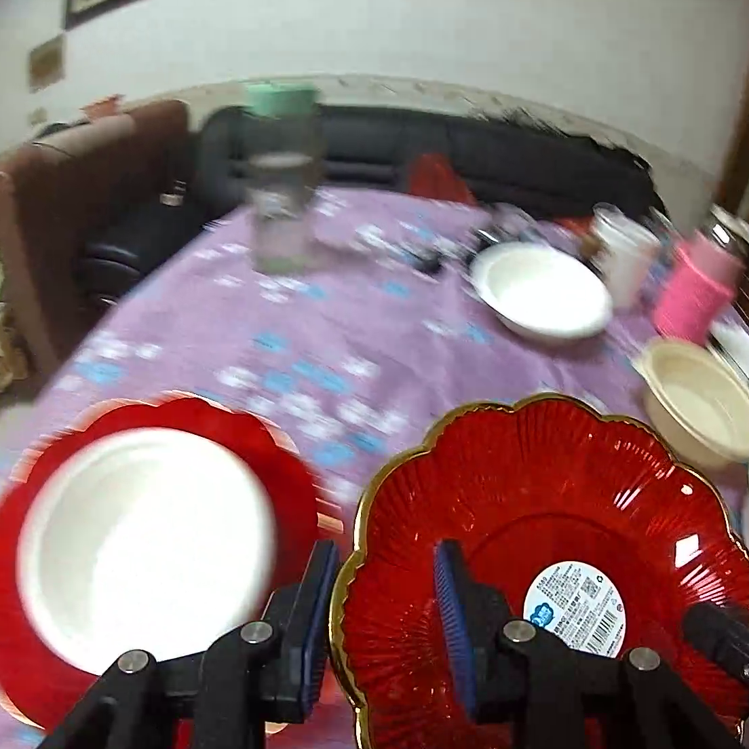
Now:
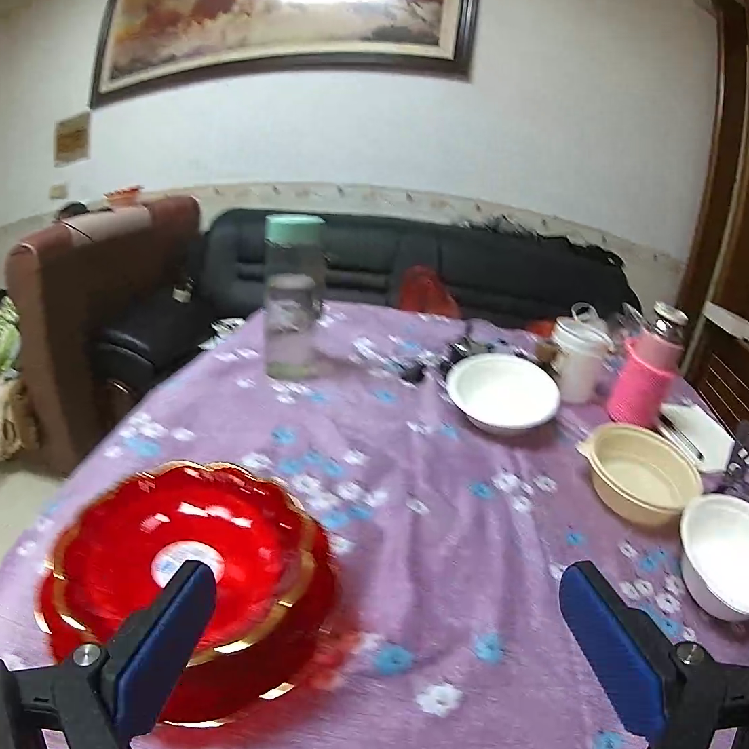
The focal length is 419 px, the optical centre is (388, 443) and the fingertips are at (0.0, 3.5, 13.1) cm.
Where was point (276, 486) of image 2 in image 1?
[252, 416]
